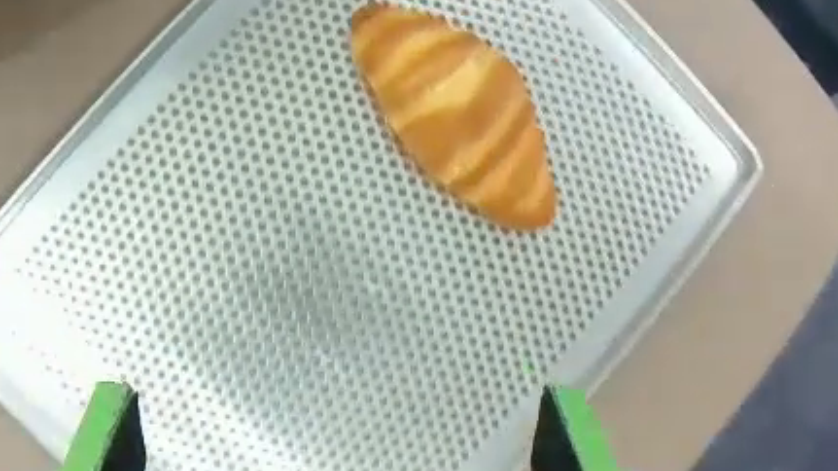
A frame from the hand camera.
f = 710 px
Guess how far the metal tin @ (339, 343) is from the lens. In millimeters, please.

The depth is 375 mm.

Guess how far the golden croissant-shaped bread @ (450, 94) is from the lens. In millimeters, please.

The depth is 331 mm.

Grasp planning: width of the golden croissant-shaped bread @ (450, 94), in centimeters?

Roughly 6.8 cm.

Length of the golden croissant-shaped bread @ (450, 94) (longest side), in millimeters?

About 135 mm, I think.

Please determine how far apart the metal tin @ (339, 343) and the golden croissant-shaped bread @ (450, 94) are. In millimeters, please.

Roughly 145 mm.

